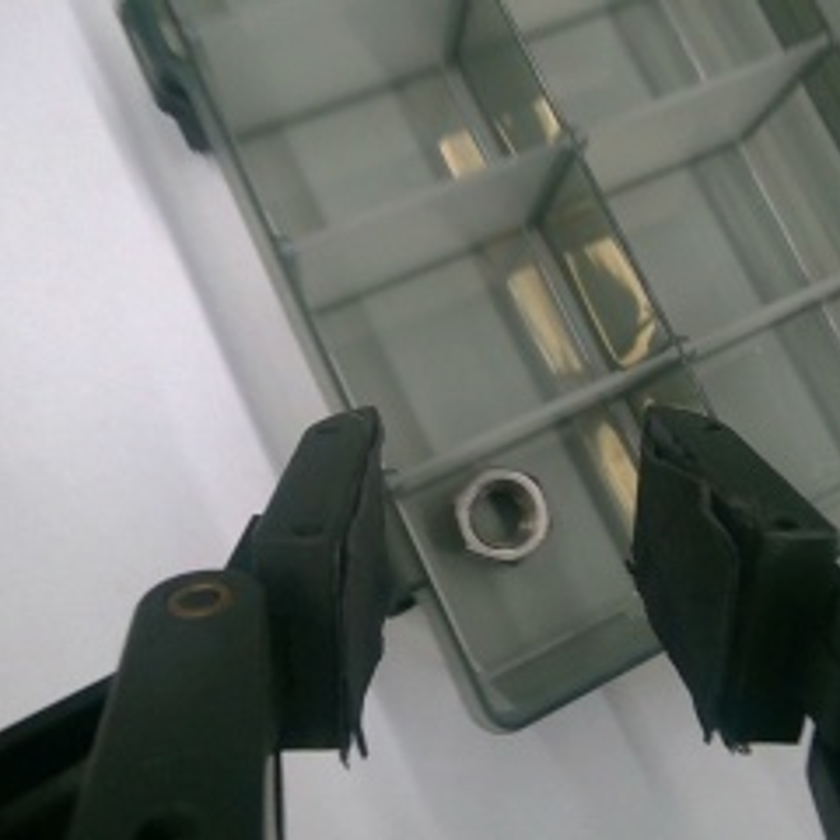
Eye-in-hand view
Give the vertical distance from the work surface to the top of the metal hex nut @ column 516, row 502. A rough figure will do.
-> 16 mm.
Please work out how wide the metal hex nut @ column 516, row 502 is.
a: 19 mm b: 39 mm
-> a
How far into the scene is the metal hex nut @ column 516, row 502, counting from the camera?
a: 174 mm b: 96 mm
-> a
